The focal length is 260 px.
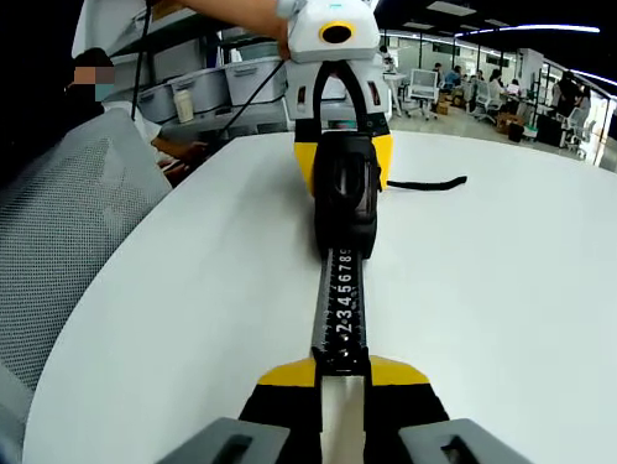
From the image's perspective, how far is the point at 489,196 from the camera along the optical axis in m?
0.266

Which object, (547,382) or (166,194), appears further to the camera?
(166,194)

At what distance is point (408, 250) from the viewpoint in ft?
0.667

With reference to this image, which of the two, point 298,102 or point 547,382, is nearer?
point 547,382

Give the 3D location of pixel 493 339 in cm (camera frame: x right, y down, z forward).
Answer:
(11.5, 6.9, 12.5)

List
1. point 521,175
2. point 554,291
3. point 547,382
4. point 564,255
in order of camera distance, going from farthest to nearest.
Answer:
point 521,175, point 564,255, point 554,291, point 547,382

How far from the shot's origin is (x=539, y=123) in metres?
2.917

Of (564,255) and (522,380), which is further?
(564,255)

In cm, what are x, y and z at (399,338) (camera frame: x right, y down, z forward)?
(5.4, 6.4, 14.1)

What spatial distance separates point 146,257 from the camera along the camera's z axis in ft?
0.754

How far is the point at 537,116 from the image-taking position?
9.469 feet

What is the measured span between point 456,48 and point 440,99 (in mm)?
1920

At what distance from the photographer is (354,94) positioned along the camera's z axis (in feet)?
0.687

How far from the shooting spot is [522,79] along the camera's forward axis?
3.478 metres

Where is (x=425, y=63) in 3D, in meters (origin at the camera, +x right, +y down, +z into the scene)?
(2.512, -3.875, 4.605)

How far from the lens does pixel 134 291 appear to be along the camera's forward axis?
0.632 ft

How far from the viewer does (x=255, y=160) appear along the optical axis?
413mm

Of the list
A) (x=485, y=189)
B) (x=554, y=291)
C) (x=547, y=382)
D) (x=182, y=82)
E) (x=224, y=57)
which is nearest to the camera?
(x=547, y=382)

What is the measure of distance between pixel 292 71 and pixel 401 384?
244 mm

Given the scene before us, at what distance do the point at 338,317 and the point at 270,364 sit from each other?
49 millimetres

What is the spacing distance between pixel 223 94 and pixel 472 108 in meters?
4.870

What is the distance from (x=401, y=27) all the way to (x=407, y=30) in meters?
0.155

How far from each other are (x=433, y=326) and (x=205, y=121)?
1162mm
